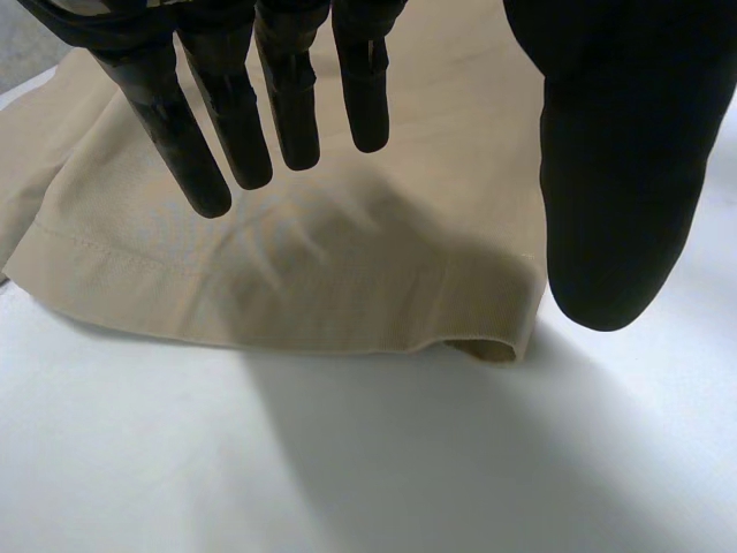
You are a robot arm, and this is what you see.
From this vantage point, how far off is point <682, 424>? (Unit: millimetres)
129
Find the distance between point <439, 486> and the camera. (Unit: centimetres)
13.3
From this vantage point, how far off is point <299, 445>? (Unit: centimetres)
14.7
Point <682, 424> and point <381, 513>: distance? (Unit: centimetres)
9.0
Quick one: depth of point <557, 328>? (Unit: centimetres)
14.9
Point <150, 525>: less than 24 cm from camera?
yes
